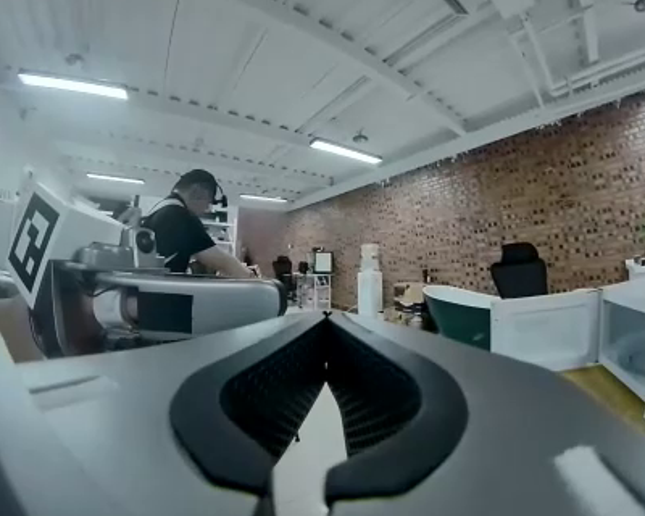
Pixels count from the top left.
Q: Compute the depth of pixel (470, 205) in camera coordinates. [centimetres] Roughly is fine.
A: 284
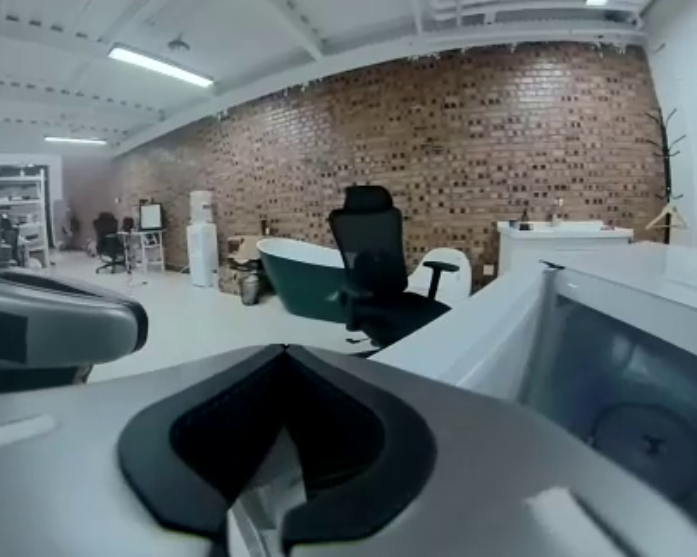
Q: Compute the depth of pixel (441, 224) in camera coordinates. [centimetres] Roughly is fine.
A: 239
